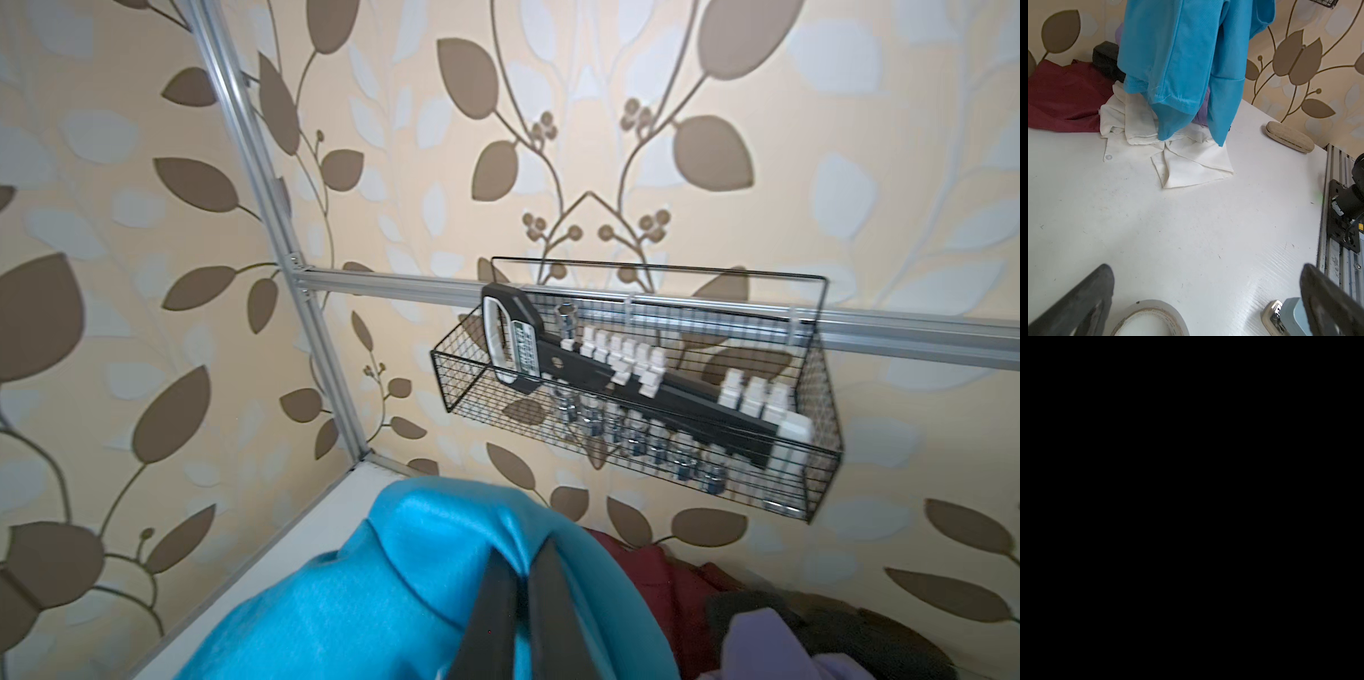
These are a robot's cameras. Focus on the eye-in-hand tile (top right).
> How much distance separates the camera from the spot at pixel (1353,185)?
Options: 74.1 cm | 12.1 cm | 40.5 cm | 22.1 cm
40.5 cm
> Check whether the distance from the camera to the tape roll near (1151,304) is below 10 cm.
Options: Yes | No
No
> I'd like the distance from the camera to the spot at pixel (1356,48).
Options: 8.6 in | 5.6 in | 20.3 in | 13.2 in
20.3 in
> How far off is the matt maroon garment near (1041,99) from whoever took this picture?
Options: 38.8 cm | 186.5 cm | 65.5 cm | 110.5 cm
38.8 cm
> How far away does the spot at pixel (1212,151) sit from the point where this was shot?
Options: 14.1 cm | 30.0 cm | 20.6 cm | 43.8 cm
43.8 cm
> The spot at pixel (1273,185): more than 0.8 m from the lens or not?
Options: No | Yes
No
